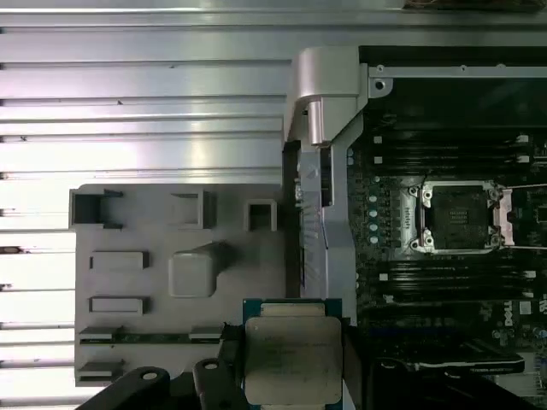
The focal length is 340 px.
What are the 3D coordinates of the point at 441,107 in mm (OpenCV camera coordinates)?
(138, -84, 274)

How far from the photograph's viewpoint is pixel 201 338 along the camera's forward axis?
0.333m

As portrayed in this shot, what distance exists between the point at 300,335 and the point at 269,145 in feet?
0.823

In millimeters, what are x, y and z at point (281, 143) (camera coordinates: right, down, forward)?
(10, -72, 364)

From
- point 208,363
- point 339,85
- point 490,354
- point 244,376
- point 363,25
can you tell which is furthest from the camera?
point 363,25

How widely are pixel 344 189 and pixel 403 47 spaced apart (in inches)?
3.56

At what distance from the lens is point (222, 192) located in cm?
35.8

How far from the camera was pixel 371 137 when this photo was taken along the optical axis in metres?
0.339

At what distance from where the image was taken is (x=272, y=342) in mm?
149

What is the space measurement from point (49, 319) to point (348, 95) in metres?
0.370

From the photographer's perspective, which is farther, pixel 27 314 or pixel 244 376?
pixel 27 314

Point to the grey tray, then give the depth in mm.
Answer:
(146, 218), 355 mm

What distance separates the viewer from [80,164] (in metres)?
0.362

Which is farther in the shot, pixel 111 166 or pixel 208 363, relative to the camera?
pixel 111 166

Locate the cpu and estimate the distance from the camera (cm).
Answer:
(290, 358), 14.9 cm

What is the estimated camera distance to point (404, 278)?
1.130ft

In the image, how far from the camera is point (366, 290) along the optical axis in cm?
34.4

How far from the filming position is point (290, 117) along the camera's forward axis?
0.821 feet

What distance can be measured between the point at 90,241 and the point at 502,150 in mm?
440
